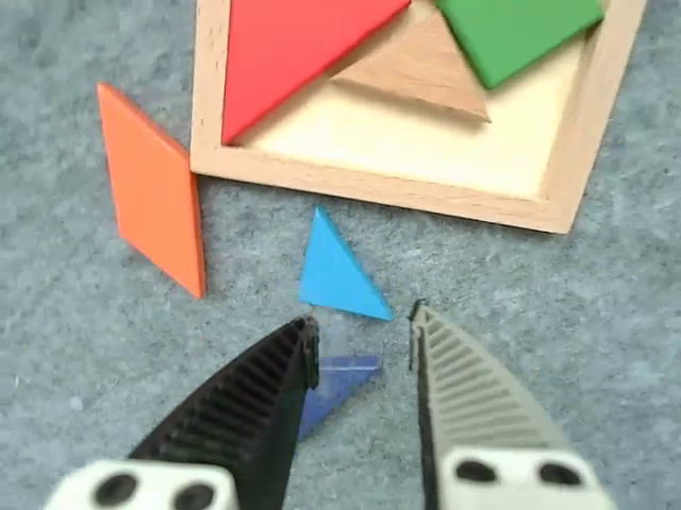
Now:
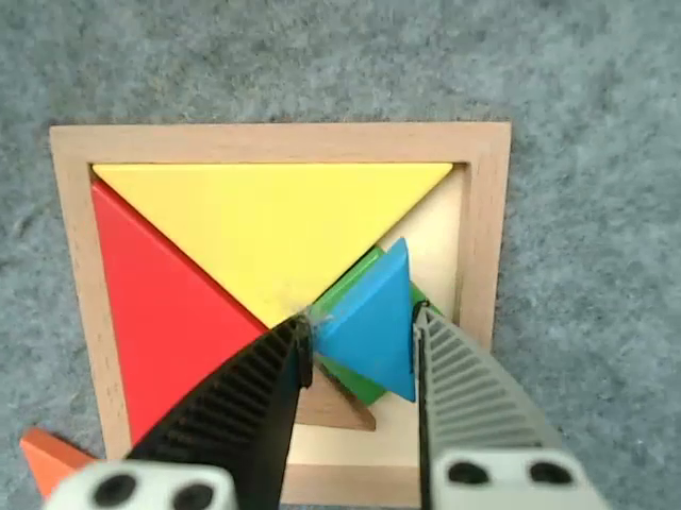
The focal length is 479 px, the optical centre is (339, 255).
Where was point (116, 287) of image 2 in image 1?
out of view
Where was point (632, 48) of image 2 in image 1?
out of view
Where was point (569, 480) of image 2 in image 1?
on the gripper
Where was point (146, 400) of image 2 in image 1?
[252, 51]
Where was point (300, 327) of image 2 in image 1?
on the gripper
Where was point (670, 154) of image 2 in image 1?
out of view
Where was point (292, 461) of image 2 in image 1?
[382, 170]
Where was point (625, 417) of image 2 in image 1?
out of view
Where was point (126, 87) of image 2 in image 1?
out of view
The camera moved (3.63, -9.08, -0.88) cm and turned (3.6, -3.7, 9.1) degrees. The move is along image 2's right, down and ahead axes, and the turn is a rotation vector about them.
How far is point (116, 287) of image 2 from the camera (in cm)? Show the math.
In image 1: out of view, so can't triangulate
Depth by eye ≈ 14.0 cm
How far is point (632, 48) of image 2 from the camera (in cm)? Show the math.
In image 1: out of view, so can't triangulate
Depth by eye ≈ 12.4 cm
